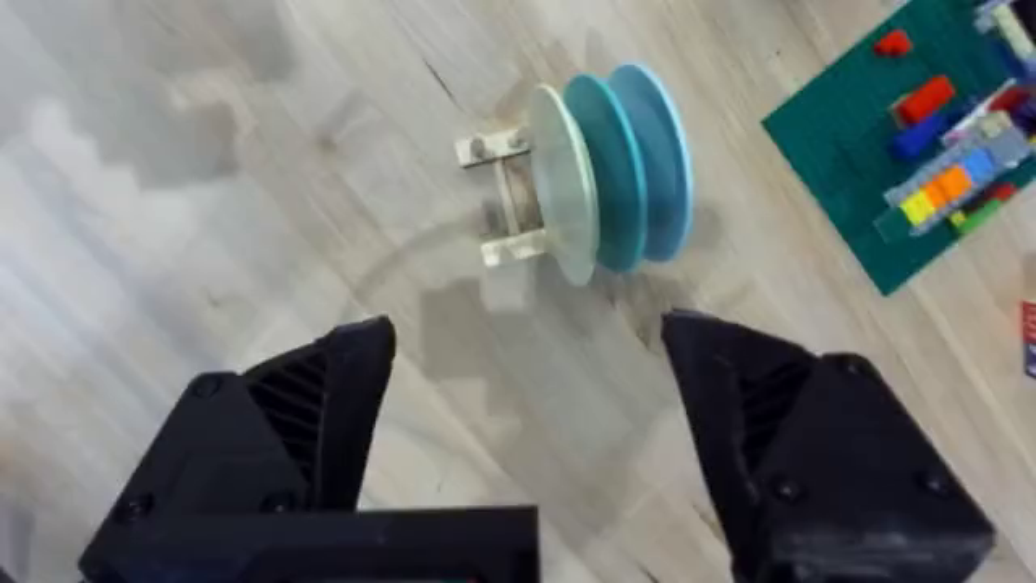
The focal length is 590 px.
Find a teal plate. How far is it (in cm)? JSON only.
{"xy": [612, 162], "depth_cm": 30.7}
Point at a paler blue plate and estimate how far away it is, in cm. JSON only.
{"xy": [662, 154], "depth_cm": 30.5}
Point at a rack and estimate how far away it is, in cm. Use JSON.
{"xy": [510, 193], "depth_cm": 39.9}
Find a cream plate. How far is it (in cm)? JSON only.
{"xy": [565, 185], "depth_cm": 32.0}
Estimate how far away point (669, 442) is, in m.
0.44
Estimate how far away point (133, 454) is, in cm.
40.8
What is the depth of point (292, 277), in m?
0.40
